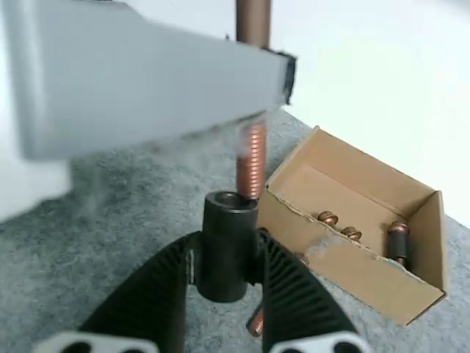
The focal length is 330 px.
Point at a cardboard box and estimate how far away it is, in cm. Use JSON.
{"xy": [327, 174], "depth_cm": 39.6}
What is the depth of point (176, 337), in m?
0.080
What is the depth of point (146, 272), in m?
0.096
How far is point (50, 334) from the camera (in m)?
0.180
